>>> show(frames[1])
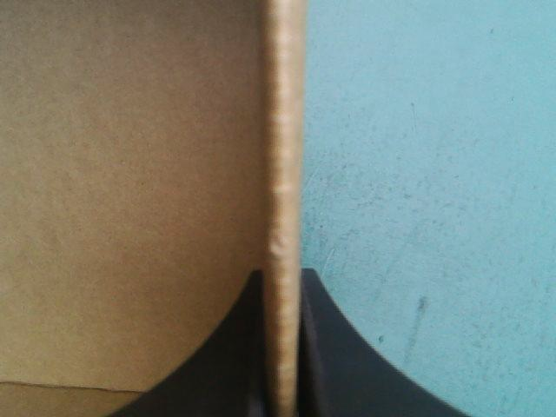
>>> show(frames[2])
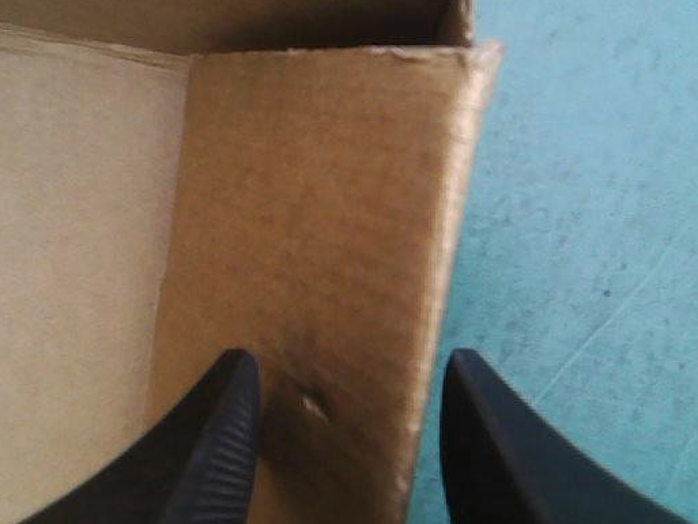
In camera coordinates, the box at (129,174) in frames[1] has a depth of 16.4cm.
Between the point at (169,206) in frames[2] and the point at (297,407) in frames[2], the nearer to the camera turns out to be the point at (297,407) in frames[2].
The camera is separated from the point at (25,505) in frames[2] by 21.0cm.
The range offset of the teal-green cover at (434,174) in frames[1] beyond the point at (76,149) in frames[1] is 15.0cm.
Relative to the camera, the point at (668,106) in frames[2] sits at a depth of 19.3cm.
